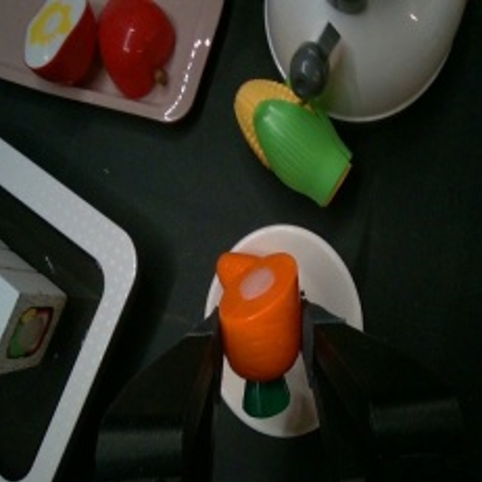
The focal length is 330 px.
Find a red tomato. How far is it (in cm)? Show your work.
Position in the image: (136, 38)
Edges: (101, 49), (172, 49)
Size in pixels = 172 − 101 = 71 px
True size ≈ 4.9 cm
Depth = focal length × true size / size in pixels = 330 × 4.9 / 71 = 22.8 cm
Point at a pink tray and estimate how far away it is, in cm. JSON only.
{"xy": [5, 23], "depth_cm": 27.2}
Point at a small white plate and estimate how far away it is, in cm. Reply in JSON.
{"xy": [324, 280], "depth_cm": 21.6}
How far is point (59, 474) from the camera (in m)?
0.200
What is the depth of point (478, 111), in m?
0.226
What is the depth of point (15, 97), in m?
0.261
